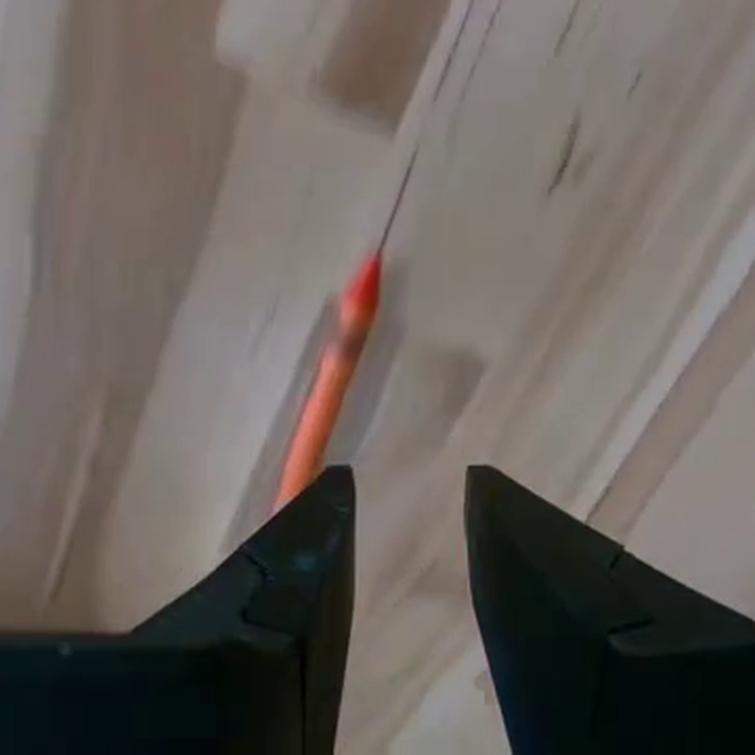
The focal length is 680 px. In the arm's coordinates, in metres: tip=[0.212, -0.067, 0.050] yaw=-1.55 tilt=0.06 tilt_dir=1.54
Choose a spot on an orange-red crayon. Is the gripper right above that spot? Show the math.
Orange-red crayon: pixel (324, 389)
Where the gripper would land: (412, 370)
Offset right in the picture ~ -0.022 m
Offset up in the picture ~ -0.006 m
Picture right, in the arm's axes = (cos(yaw), sin(yaw)) = (cos(-1.55), sin(-1.55)) = (0.021, -1.000)
Picture up, in the arm's axes = (-sin(yaw), cos(yaw)) = (1.000, 0.021)
Move = offset right * picture right + offset up * picture up = -0.022 * (0.021, -1.000) + (-0.006) * (1.000, 0.021) = (-0.006, 0.022) m
Goal = tip + move = (0.212, -0.067) + (-0.006, 0.022) = (0.206, -0.045) m
Distance to move = sqrt((-0.006)**2 + 0.022**2) = 0.023 m
Lined up (within 0.02 m)? 0.023 >= 0.02, so no
